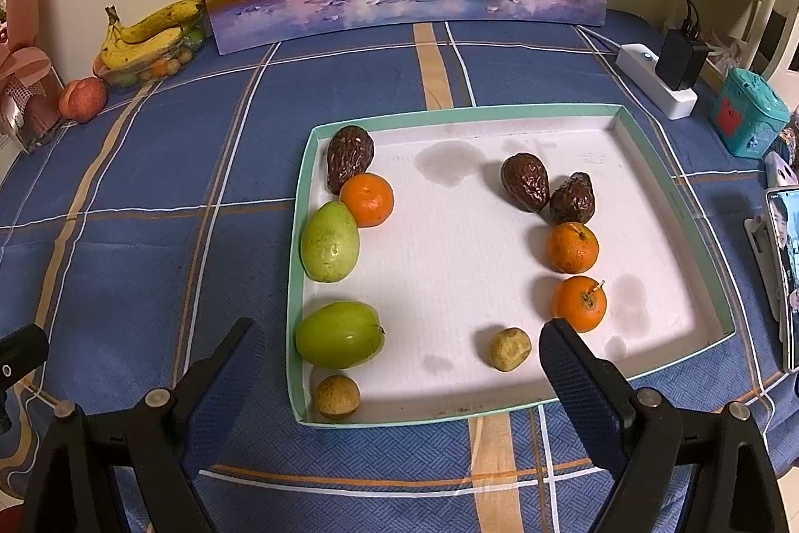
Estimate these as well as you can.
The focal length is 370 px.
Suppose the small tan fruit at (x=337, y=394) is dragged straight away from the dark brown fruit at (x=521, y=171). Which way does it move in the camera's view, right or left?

Left

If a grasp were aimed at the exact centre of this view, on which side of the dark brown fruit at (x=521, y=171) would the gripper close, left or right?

Left

